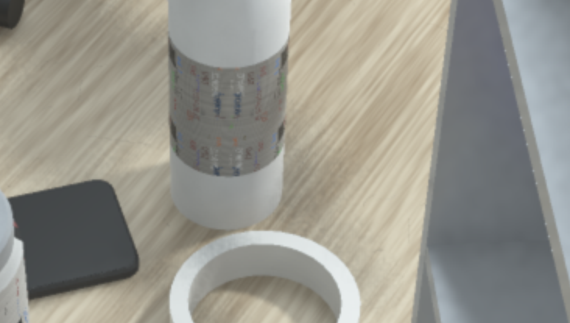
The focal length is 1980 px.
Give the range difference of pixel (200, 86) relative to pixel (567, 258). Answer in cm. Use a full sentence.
The front-to-back separation from pixel (567, 258) back to pixel (200, 86) is 42.9 centimetres.
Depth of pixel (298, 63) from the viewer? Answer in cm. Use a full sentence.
The scene depth at pixel (298, 63) is 113.3 centimetres.
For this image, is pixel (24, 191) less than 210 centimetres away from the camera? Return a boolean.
true
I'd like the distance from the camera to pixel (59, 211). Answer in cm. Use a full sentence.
The distance from the camera to pixel (59, 211) is 103.4 centimetres.
